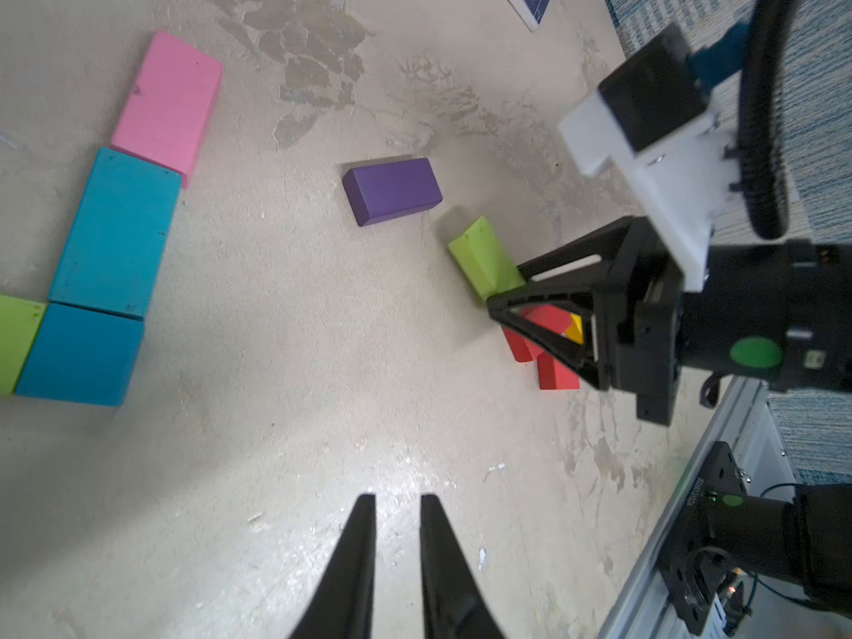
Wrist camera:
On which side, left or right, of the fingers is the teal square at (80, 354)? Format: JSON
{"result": "left"}
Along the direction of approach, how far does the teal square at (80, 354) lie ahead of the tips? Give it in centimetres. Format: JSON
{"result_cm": 4.3}
